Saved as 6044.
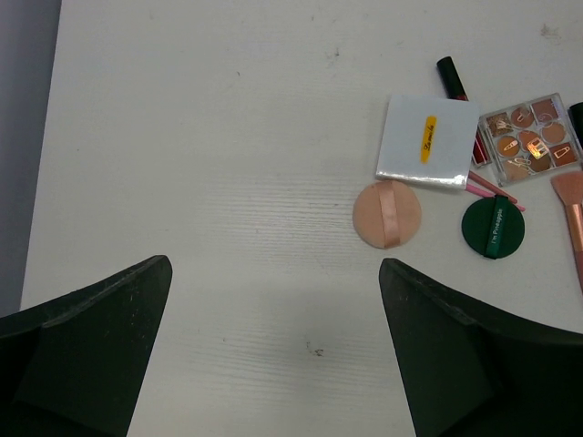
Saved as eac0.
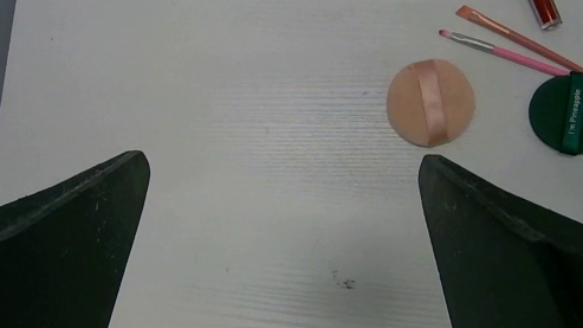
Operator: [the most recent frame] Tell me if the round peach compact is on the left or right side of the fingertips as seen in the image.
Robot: Right
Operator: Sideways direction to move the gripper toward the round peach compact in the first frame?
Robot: Right
